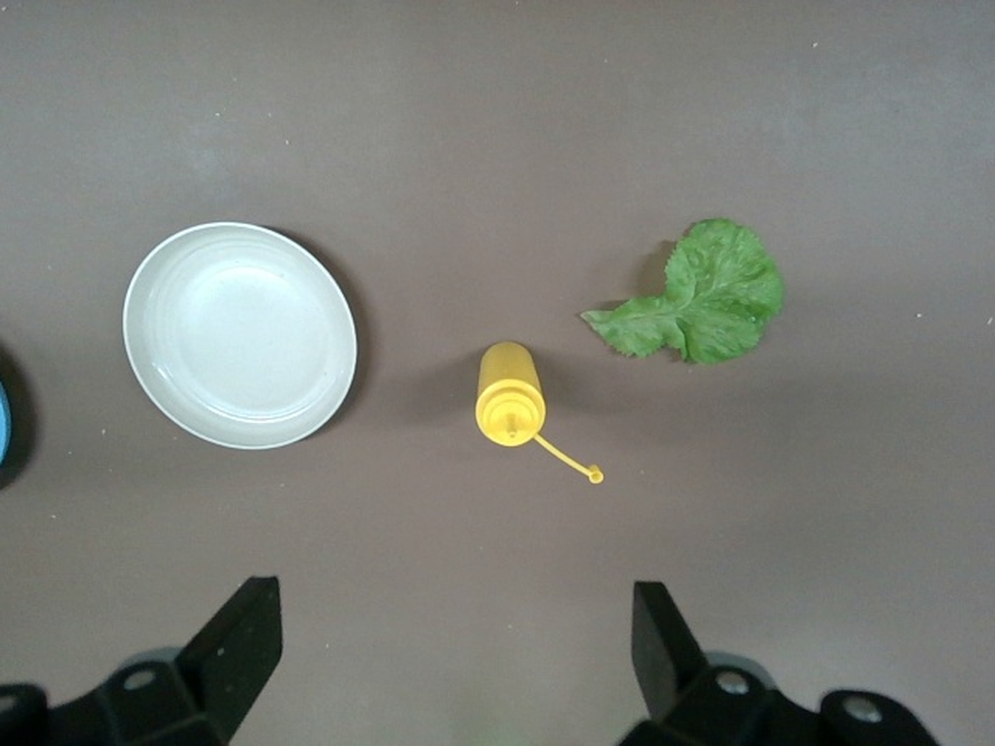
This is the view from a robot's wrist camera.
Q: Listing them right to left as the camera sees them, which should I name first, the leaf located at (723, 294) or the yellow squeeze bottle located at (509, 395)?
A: the leaf
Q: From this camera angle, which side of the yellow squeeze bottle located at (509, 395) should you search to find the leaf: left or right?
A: right
